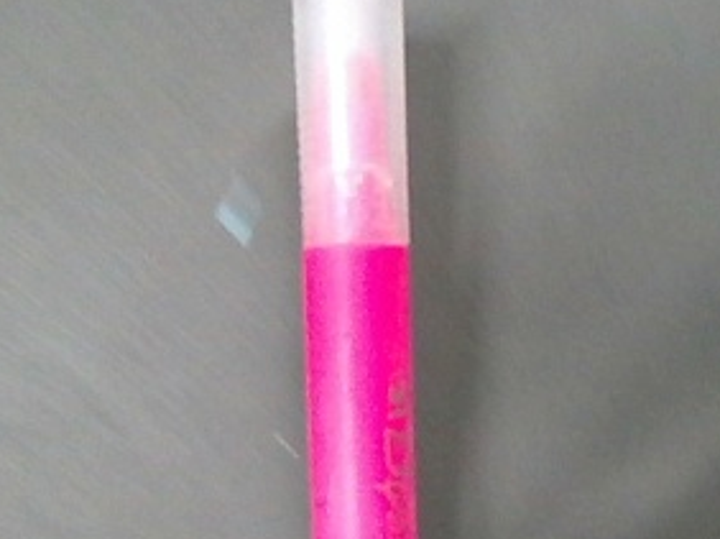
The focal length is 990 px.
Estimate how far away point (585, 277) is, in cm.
16.6
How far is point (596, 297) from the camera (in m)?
0.167
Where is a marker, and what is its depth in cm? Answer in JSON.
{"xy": [353, 445], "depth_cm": 13.7}
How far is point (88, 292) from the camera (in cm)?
16.5
